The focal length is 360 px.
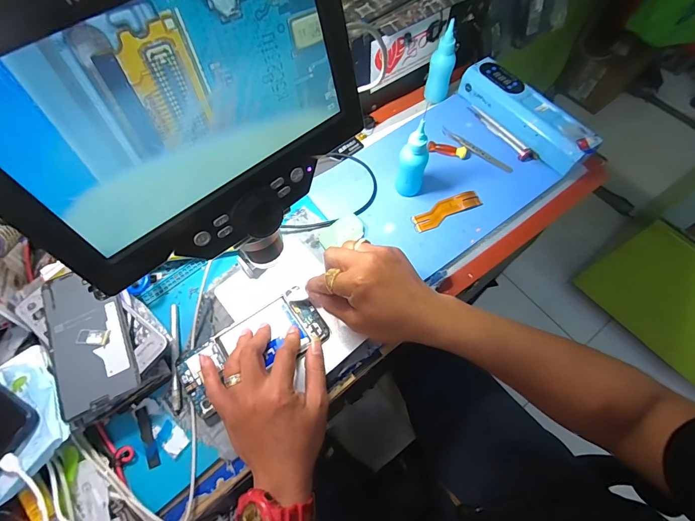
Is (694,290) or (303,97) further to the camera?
(694,290)

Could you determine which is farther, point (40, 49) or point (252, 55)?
point (252, 55)

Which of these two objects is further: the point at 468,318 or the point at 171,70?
the point at 468,318

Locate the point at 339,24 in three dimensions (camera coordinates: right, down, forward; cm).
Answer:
(-0.4, -12.4, 18.9)

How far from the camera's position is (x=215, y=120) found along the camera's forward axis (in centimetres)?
17.8

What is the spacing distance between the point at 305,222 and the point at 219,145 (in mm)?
294

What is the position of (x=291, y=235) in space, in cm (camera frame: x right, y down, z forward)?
(-7.3, -3.3, 47.1)

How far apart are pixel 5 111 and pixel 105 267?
0.251 feet

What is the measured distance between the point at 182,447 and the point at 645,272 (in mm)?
1168

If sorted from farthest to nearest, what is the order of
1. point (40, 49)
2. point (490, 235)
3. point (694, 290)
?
point (694, 290), point (490, 235), point (40, 49)

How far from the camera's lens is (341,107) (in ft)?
0.720

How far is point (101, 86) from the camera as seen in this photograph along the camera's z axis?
14.3 centimetres

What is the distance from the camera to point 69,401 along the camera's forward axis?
34.8 cm

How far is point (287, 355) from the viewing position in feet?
1.158

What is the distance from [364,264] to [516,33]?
698 mm

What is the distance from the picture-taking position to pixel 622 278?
1.047m

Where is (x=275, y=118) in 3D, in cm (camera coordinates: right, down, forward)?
(-4.0, -7.8, 19.7)

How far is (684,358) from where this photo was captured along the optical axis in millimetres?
1053

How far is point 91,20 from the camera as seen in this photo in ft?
0.431

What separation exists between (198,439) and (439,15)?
0.601m

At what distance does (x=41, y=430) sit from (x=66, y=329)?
96 mm

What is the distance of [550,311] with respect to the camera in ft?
4.099

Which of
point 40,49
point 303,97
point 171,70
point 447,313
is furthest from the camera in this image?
point 447,313
